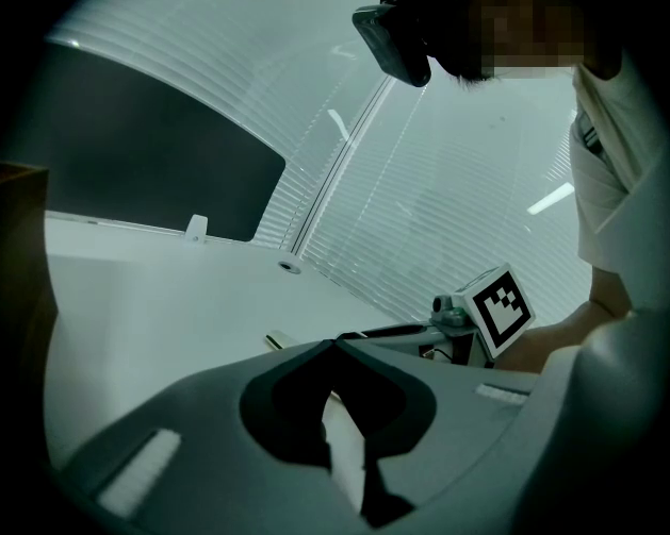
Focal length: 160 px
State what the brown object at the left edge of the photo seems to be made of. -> It seems to be made of wood or a wood-like material.
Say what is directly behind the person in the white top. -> A glass wall or window with horizontal blinds is behind the person.
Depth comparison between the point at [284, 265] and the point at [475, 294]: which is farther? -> point at [284, 265]
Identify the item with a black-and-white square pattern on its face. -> It is a cube-like block bearing a square fiducial marker, attached to a handheld device.
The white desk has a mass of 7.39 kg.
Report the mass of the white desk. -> The white desk has a mass of 7.39 kg.
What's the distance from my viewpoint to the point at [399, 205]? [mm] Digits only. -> 475
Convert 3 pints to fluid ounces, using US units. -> 48 US fluid ounces
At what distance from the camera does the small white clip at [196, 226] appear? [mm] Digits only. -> 260
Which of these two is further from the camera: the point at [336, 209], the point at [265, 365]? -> point at [336, 209]
